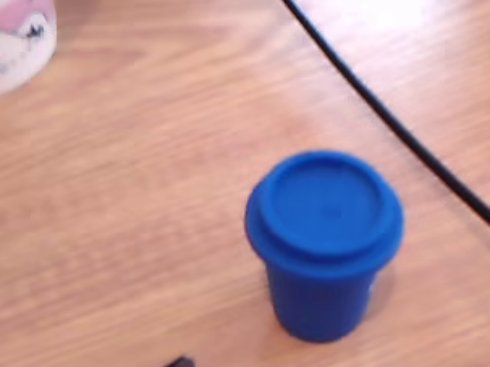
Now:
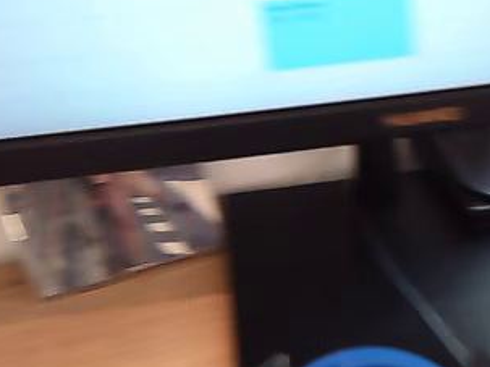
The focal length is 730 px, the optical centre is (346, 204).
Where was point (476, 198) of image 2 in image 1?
out of view
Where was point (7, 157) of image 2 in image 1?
out of view
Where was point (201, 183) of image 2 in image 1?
out of view
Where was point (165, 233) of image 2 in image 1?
out of view
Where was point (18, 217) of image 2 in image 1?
out of view
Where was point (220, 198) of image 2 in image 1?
out of view
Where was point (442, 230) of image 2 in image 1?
out of view
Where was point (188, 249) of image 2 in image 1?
out of view
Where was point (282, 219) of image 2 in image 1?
out of view
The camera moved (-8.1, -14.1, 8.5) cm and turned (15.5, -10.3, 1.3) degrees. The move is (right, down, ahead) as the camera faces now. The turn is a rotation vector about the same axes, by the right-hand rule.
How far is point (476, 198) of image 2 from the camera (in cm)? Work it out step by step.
Match in image 1: out of view, so can't triangulate
Depth ≈ 40.5 cm
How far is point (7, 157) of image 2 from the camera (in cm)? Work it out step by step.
Match in image 1: out of view, so can't triangulate
Depth ≈ 25.2 cm
